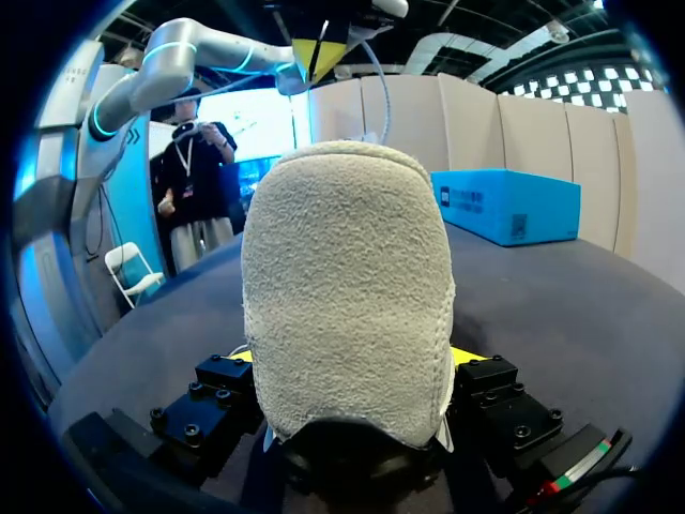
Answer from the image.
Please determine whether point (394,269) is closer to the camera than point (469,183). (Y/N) Y
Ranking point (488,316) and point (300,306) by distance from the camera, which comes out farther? Point (488,316)
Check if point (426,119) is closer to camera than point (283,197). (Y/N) N
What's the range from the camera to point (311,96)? Approximately 63.9 inches
